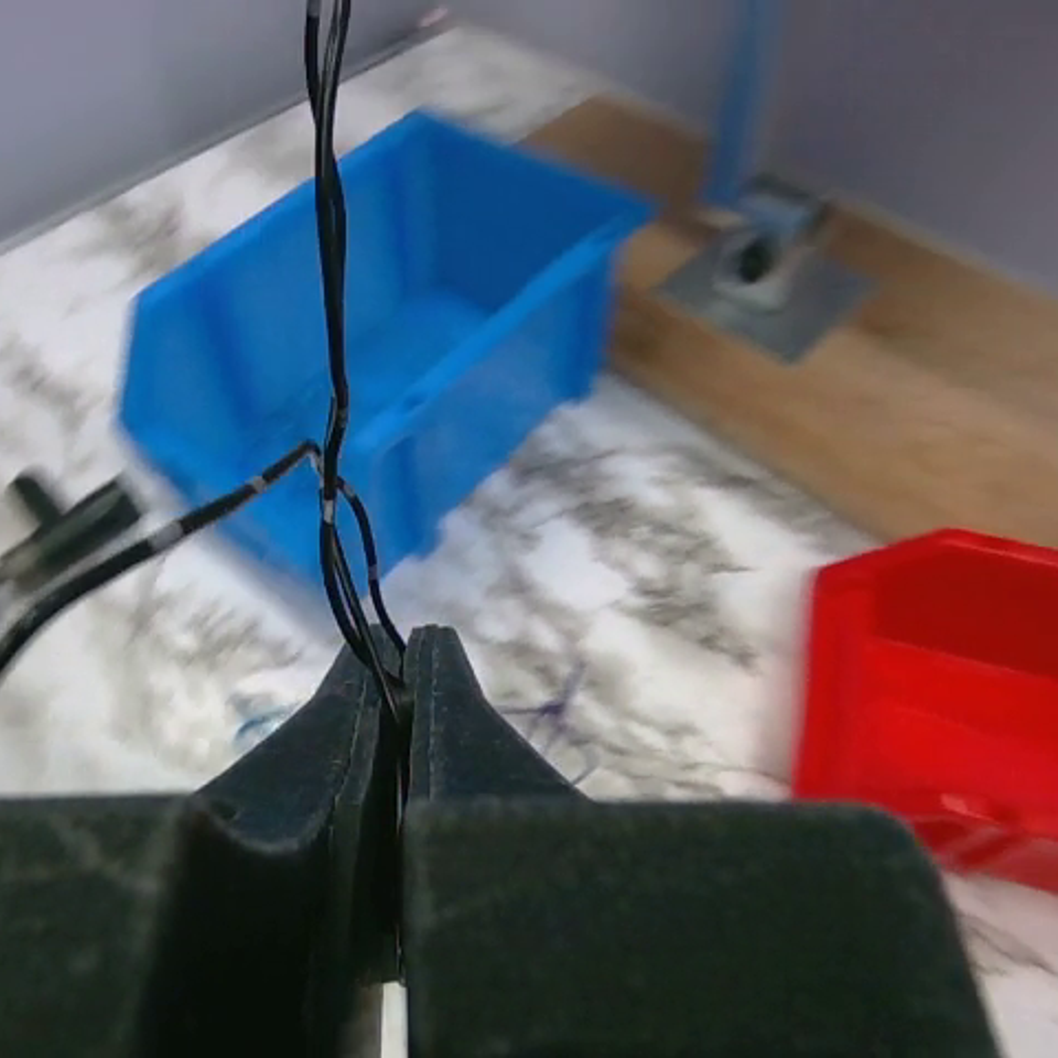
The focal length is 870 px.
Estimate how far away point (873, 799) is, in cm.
31.1
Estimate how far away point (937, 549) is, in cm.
34.9
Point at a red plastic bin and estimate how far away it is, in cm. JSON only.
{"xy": [975, 662], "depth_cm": 39.2}
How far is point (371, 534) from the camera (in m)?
0.383
